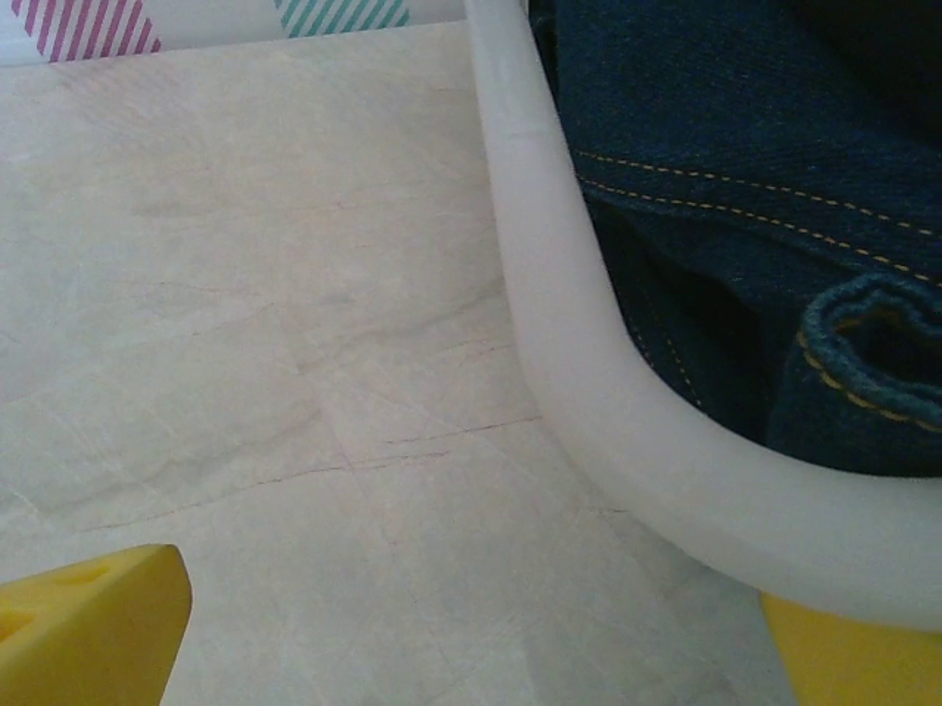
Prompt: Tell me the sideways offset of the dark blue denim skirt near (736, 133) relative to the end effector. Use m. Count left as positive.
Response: -0.05

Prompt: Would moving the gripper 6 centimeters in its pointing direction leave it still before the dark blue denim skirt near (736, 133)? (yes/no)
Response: no

